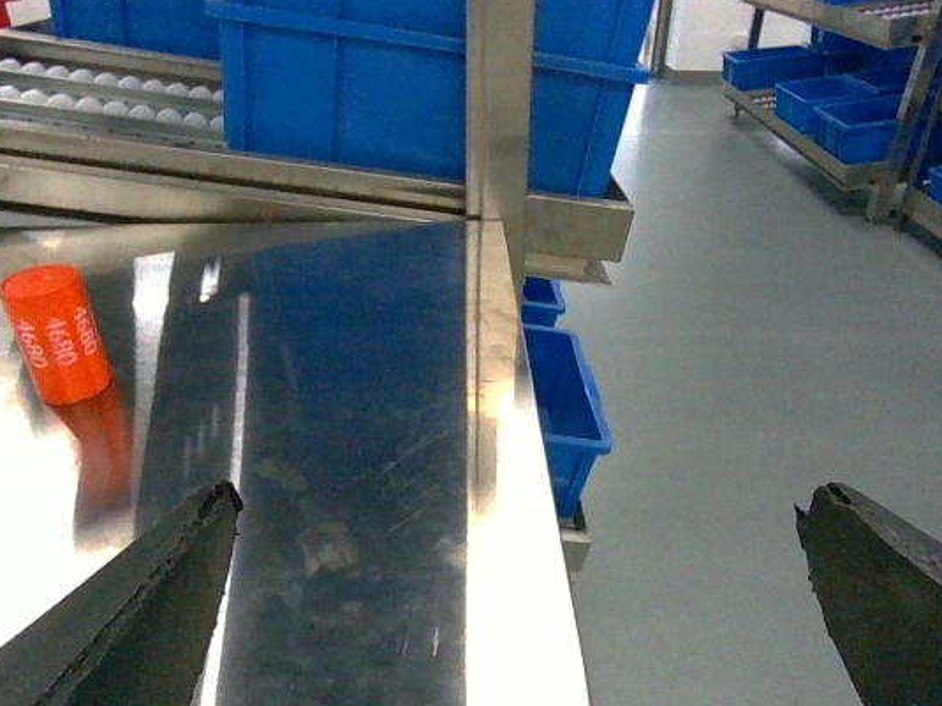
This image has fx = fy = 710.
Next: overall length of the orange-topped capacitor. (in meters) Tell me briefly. Approximately 0.090 meters.
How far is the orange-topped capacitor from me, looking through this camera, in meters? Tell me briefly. About 0.432 meters.
